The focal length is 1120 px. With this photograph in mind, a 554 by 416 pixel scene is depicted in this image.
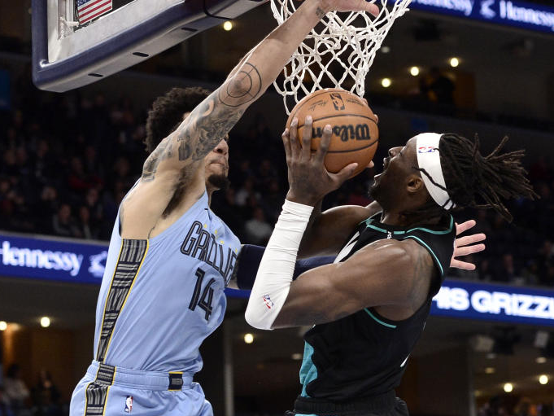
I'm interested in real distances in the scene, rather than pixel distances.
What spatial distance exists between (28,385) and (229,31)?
319 inches

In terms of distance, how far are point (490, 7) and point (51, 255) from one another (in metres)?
11.9

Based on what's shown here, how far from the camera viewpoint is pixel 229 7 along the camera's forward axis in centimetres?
383

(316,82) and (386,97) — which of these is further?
(386,97)

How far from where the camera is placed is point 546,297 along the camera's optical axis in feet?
56.9

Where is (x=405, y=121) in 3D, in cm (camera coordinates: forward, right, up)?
(2251, 258, 173)

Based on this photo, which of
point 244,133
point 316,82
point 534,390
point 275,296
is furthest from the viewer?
point 534,390

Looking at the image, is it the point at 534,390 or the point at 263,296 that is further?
the point at 534,390

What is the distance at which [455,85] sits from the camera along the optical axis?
25225 mm

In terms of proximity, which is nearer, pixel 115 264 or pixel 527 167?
pixel 115 264

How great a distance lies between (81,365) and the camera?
18428 mm

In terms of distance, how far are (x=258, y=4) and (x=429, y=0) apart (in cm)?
1801

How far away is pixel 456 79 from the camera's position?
83.8 ft

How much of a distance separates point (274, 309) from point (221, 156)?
77 centimetres

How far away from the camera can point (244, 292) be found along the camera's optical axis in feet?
49.2

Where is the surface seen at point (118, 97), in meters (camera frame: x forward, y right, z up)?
(20.16, -2.85, 1.99)

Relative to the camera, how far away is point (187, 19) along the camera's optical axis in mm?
3917

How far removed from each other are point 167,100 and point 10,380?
11.5 meters

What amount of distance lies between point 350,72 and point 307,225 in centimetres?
102

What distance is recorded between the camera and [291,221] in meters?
3.74

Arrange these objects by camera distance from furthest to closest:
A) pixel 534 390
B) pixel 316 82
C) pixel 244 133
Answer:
pixel 534 390
pixel 244 133
pixel 316 82

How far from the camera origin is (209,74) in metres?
20.7

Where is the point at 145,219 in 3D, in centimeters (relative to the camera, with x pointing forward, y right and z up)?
(395, -46, -4)
